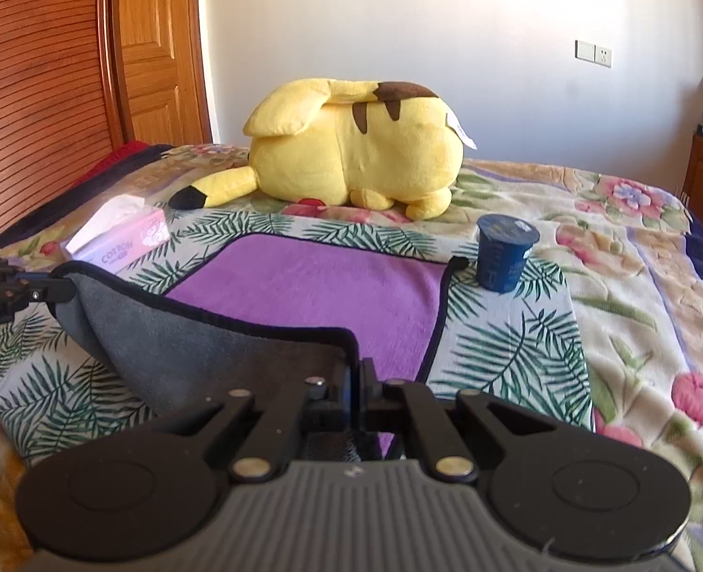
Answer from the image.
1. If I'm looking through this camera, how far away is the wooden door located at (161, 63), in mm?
1252
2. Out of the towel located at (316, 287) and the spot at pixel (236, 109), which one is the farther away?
spot at pixel (236, 109)
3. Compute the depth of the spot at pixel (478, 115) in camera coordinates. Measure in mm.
1295
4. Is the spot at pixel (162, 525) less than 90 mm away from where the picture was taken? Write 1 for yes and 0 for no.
1
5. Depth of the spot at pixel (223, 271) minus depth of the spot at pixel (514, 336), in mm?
90
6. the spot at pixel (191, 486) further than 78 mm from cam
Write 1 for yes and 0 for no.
0
